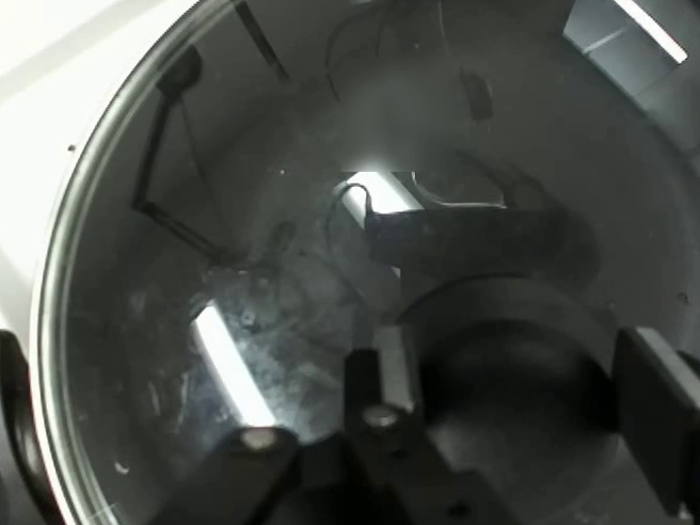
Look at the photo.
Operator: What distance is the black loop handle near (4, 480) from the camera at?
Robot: Around 25.3 cm.
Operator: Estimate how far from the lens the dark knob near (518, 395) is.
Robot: Around 16.4 cm.
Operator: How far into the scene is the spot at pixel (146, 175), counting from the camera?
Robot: Around 23.1 cm.
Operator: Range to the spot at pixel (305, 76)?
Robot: Around 23.0 cm.
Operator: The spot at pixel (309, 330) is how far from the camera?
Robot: Around 22.2 cm.
